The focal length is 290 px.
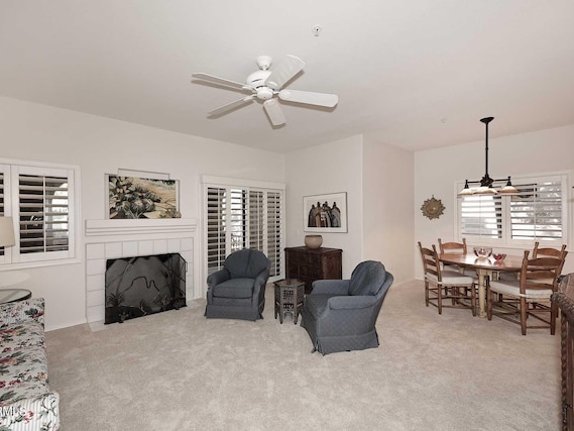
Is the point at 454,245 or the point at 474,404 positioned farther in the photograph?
the point at 454,245

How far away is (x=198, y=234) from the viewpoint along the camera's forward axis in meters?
4.88

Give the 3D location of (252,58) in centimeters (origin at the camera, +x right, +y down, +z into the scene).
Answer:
(-30, -136, 251)

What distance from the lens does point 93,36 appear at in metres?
2.16

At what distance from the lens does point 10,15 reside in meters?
1.93

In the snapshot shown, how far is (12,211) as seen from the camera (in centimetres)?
327

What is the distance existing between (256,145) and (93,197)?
289 cm

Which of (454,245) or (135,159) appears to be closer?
(135,159)

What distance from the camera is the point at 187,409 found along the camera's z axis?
83.8 inches

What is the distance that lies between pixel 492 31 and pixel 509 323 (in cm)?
342

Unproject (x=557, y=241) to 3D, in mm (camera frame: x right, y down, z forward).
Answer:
(4254, 413, 4778)

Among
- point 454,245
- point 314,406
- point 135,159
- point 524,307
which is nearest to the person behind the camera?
point 314,406

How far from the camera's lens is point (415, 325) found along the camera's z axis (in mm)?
3749

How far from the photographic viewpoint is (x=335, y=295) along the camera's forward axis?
11.7ft

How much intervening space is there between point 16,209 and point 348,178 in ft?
15.2

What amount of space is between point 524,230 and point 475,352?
3.12 m

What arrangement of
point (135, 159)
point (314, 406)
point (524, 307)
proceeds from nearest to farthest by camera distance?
point (314, 406) → point (524, 307) → point (135, 159)

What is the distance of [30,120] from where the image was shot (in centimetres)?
340

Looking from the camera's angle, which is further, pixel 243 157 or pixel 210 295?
pixel 243 157

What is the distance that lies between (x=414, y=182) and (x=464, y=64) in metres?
3.81

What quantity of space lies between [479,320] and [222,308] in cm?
339

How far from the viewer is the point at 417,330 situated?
3595 millimetres

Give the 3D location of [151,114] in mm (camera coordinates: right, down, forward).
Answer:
(-1814, -1348, 3831)
